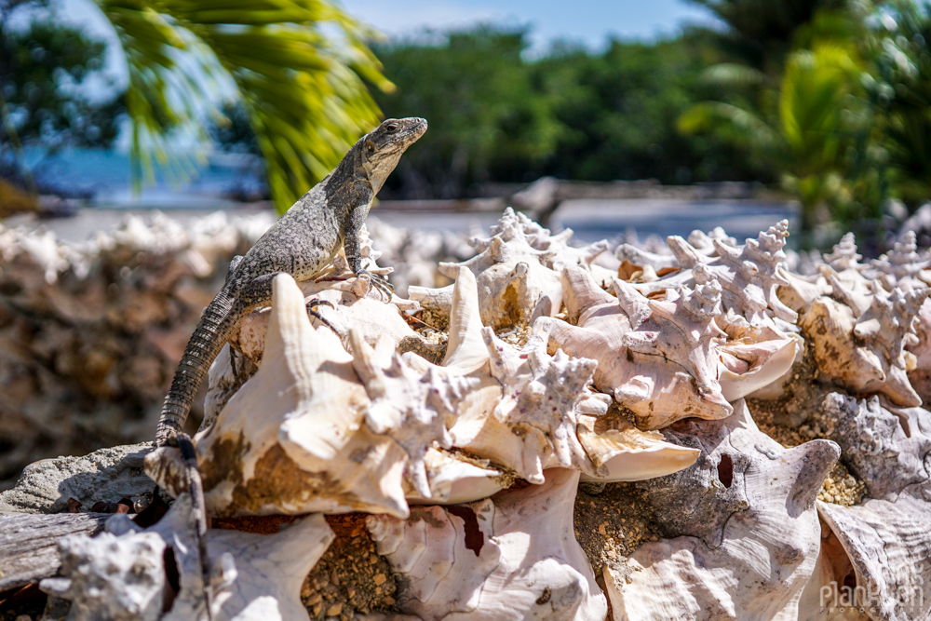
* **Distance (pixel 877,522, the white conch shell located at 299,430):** 39.8cm
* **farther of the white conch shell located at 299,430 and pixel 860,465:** pixel 860,465
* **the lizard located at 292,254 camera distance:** 58.6cm
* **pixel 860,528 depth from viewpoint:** 59.8cm
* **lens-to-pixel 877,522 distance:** 60.3cm
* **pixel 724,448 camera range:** 58.7cm
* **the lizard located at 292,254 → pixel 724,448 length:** 31.7cm
